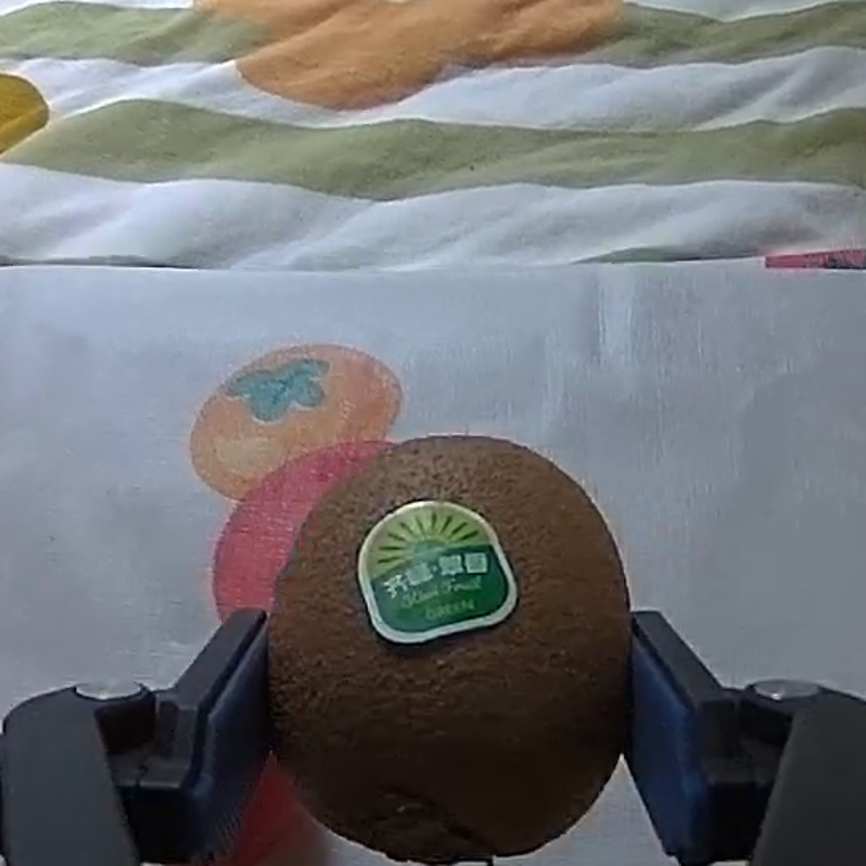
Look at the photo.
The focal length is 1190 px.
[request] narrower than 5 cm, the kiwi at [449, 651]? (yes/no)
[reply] Yes.
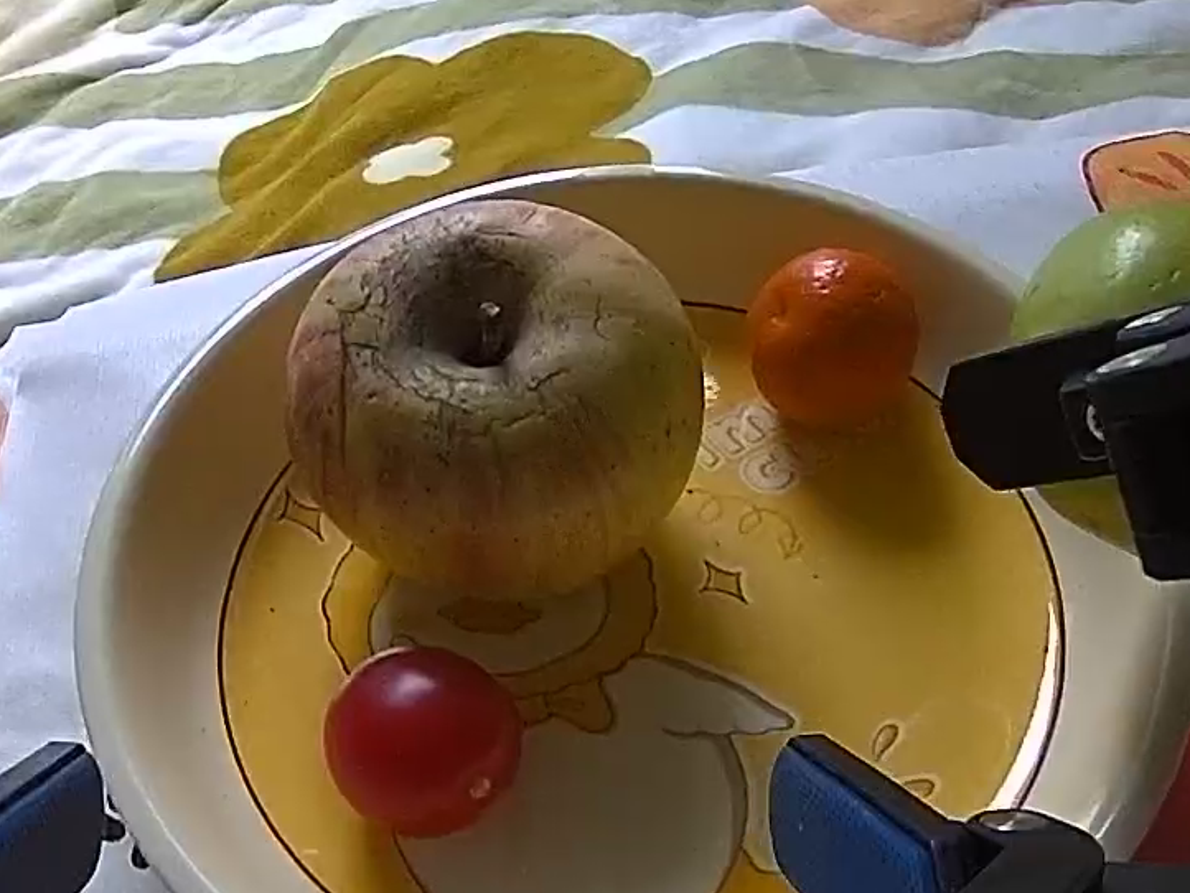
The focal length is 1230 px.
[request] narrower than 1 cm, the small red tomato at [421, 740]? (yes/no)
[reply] No.
